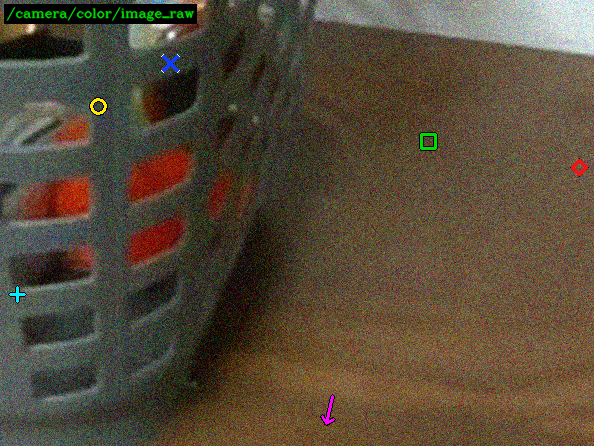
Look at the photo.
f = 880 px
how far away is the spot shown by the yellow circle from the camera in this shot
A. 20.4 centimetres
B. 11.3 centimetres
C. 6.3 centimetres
A
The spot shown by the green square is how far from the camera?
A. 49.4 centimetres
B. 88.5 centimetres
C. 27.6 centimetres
A
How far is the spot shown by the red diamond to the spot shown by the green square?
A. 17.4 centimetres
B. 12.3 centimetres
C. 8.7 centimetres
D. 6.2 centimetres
C
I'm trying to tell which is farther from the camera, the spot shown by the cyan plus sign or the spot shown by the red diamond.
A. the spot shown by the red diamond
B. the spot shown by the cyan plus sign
A
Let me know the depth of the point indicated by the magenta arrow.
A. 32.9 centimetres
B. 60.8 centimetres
A
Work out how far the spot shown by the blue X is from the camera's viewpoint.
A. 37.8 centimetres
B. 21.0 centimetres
B
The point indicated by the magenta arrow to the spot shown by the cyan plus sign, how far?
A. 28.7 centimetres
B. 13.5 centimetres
B
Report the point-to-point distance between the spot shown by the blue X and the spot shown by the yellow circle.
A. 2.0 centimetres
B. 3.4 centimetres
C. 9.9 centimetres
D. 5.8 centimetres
A
